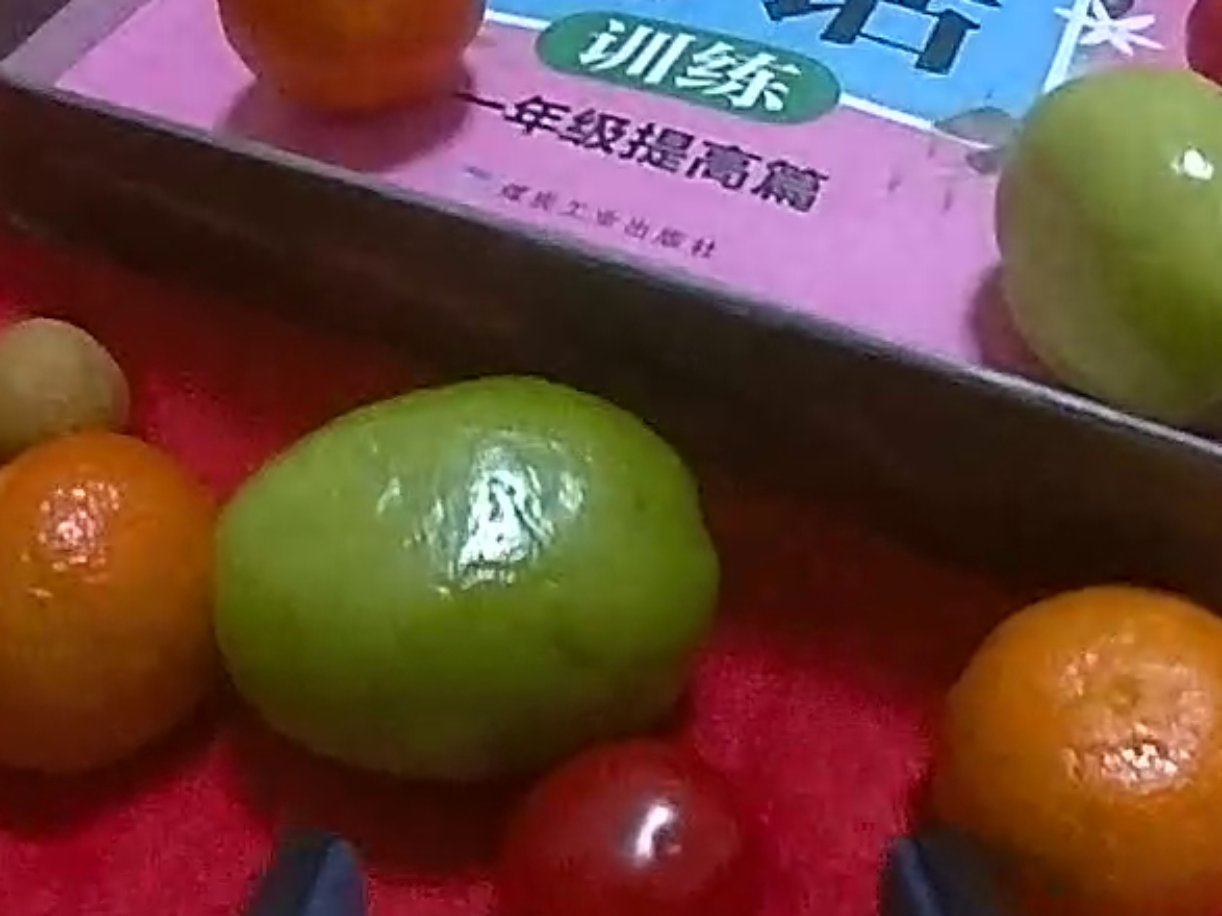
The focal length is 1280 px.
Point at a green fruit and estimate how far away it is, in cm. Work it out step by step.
Pixel: (463, 577)
Opposite edges: (221, 650), (701, 518)
Size in the image = √((701 - 221)² + (650 - 518)²) = 498 px
Real size ≈ 5.2 cm
Depth = focal length × real size / size in the image = 1280 × 5.2 / 498 = 13.4 cm
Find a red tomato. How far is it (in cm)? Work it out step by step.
Pixel: (625, 896)
Opposite edges: (500, 874), (754, 874)
Size in the image = 754 - 500 = 254 px
Real size ≈ 2.5 cm
Depth = focal length × real size / size in the image = 1280 × 2.5 / 254 = 12.6 cm
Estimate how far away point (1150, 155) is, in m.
0.135
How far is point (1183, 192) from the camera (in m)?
0.131
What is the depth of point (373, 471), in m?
0.129
